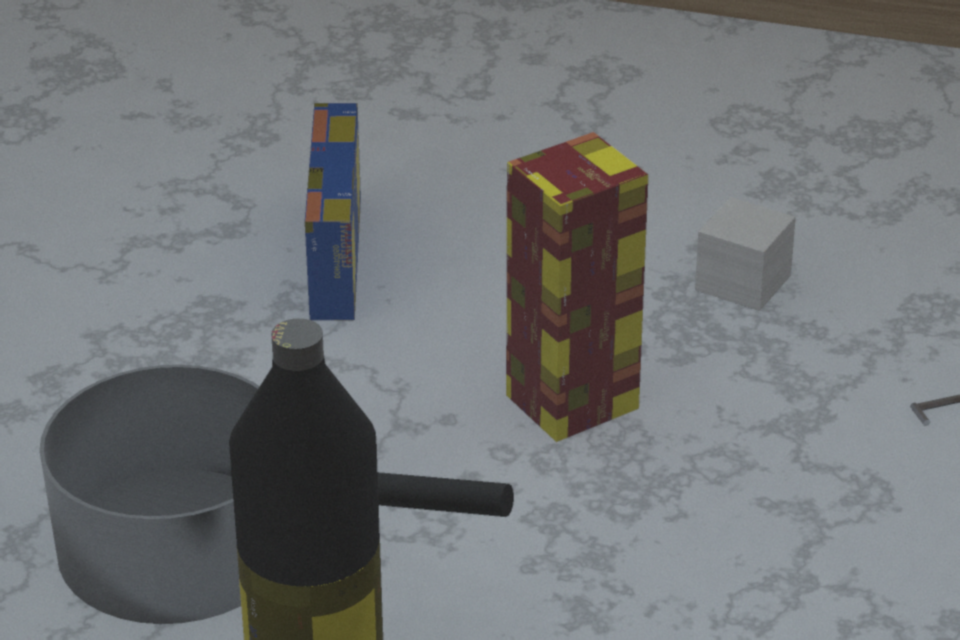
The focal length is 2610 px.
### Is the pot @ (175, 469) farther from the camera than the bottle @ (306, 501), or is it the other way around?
The pot

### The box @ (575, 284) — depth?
1.85 metres

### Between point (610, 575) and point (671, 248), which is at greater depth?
Point (671, 248)

